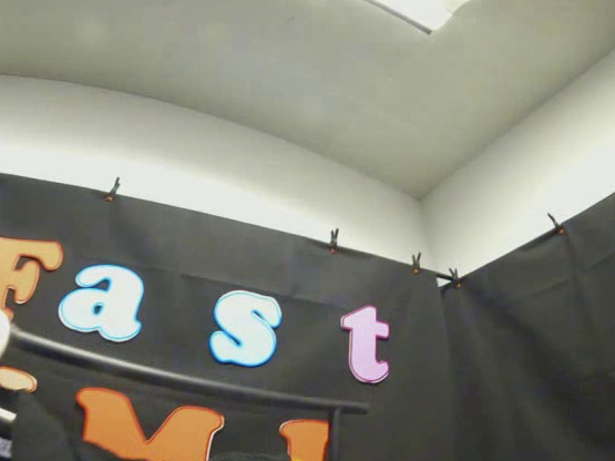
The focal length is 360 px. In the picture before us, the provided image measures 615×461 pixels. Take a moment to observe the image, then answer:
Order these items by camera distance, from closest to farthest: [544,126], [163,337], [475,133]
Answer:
[163,337] → [544,126] → [475,133]

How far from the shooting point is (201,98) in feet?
6.573

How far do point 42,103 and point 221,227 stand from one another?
1.350 metres

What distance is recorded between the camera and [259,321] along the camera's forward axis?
0.981 meters

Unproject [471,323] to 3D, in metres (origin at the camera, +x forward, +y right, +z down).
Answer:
(1.168, 0.615, 0.358)

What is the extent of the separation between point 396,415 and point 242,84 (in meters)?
2.014

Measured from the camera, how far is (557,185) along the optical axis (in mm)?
1437

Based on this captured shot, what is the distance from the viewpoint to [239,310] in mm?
979

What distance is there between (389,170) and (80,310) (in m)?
2.157

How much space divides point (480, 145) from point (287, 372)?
2.016 meters

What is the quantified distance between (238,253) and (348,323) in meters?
0.434

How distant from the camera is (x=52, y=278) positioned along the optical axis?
811 millimetres

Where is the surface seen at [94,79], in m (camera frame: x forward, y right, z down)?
(1.765, -1.274, -1.166)

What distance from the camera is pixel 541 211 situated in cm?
149.0

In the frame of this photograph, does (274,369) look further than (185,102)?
No

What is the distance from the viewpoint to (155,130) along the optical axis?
69.63 inches

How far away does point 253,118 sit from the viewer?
7.059 feet

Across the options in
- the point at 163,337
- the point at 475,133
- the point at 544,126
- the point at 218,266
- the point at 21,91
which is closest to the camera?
the point at 163,337

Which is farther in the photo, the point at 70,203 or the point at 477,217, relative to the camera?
the point at 477,217

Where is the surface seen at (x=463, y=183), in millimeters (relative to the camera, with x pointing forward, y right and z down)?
(2118, 1001, -375)

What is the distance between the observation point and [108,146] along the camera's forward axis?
1.512 metres

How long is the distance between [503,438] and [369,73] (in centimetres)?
197.7

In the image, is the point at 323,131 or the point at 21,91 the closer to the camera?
the point at 21,91
